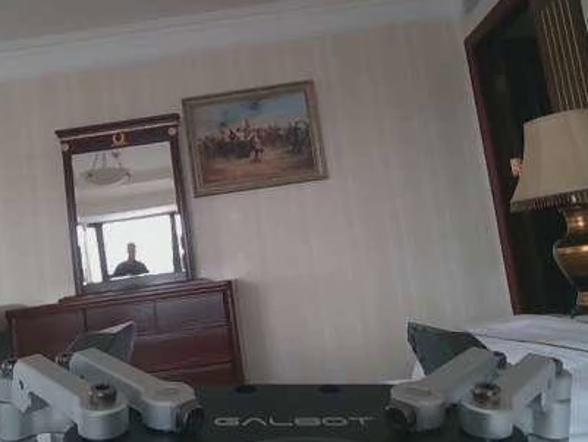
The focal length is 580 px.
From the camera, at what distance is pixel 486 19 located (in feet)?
10.410

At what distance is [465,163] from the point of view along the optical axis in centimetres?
349.6

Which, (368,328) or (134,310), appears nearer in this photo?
(134,310)

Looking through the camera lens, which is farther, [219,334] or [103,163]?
[103,163]

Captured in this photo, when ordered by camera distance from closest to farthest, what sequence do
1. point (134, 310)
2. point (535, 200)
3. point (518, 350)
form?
1. point (518, 350)
2. point (535, 200)
3. point (134, 310)

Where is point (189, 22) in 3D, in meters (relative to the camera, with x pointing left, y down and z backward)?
(0.637, -1.212, -3.437)

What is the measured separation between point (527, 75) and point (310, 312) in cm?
182.7

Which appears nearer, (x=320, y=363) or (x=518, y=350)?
(x=518, y=350)

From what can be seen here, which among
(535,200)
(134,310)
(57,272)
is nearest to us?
(535,200)

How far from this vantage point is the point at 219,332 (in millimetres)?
2868

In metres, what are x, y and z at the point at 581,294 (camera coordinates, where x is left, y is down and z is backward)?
(-1.040, 0.265, -2.179)

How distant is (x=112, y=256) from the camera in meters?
3.295

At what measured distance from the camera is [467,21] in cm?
347.2

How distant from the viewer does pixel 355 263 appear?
134.31 inches

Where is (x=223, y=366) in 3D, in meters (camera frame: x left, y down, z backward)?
(0.352, 0.720, -2.854)

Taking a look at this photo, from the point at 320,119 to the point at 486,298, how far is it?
142.0cm

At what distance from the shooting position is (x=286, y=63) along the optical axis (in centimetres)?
349.9

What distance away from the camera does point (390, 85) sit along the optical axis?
3.518 meters

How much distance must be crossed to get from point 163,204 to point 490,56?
2099mm

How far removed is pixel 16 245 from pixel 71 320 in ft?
2.617

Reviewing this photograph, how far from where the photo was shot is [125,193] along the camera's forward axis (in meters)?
3.332

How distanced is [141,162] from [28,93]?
852 millimetres

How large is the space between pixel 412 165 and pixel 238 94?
3.700 ft
